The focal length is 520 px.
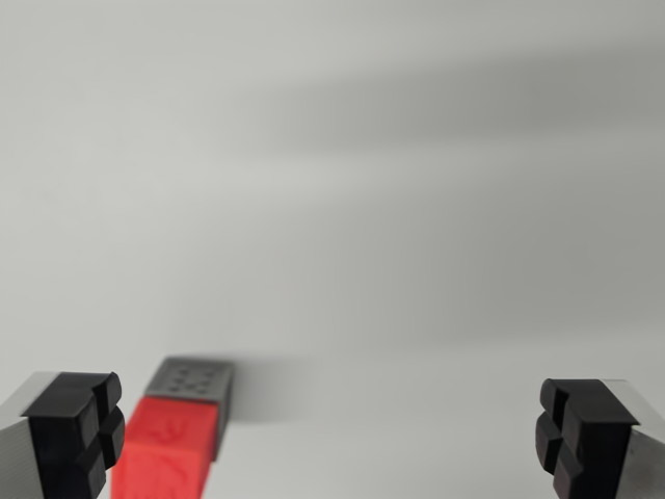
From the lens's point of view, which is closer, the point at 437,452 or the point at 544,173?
the point at 544,173

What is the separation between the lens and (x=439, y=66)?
0.37 metres

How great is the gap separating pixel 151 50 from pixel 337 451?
344 millimetres

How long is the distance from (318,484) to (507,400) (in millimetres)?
177

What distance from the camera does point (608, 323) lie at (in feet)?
1.40

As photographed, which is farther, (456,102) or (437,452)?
(437,452)

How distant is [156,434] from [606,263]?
0.35m

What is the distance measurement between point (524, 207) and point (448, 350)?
5.05 inches

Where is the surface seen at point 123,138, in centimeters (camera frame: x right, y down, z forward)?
(-15.6, -8.0, 37.8)

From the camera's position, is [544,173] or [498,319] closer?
[544,173]

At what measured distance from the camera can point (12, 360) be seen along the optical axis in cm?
41.9

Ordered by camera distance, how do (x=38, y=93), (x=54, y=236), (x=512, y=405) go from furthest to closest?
1. (x=512, y=405)
2. (x=54, y=236)
3. (x=38, y=93)

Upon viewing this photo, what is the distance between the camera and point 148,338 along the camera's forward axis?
418 millimetres

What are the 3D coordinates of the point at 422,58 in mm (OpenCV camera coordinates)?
(57, -135, 370)

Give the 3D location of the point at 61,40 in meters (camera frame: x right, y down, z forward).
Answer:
(-0.190, -0.144, 0.360)

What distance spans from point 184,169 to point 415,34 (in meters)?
0.19

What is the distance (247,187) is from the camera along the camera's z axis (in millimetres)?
390

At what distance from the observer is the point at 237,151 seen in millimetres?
383

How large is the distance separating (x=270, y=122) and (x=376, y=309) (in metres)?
0.16

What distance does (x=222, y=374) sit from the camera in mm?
409

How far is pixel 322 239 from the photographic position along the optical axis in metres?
0.40

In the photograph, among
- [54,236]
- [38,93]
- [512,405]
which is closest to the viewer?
[38,93]

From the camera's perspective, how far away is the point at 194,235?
0.40 metres
